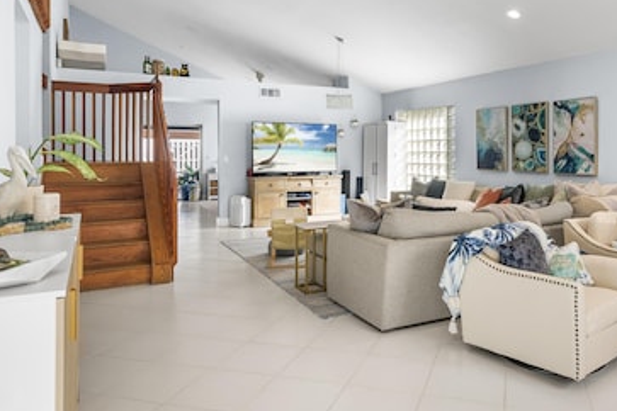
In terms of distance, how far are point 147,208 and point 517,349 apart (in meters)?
3.99

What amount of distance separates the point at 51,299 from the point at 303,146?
900cm

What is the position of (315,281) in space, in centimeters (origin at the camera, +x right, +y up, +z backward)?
(9, -72, -531)

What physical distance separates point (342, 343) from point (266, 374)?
2.16 feet

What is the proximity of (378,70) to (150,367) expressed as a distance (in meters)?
7.24

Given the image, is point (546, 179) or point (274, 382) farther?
point (546, 179)

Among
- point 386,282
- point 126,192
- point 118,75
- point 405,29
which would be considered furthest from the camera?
point 118,75

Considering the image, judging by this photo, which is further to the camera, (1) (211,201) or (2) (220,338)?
(1) (211,201)

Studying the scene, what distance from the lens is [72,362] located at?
83.0 inches

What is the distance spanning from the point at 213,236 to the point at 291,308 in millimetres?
4141

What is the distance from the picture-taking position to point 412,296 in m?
3.98

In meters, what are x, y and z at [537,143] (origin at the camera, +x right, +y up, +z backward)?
(3.28, 0.88, -7.16)

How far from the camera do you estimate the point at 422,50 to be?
25.6 ft

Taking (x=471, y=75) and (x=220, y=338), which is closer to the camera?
(x=220, y=338)

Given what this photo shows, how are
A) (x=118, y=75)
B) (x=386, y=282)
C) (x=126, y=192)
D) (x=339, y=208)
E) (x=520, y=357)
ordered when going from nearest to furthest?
(x=520, y=357) → (x=386, y=282) → (x=126, y=192) → (x=118, y=75) → (x=339, y=208)

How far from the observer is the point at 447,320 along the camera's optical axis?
4.19 m

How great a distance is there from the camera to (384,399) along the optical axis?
9.74 ft

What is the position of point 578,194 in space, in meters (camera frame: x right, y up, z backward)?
(3.18, 0.12, -5.90)

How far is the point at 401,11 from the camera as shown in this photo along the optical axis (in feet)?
21.6

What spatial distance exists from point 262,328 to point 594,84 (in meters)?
5.08

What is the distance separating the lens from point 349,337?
12.9 feet

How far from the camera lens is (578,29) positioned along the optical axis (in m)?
5.74

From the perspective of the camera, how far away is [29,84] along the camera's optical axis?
14.8 feet
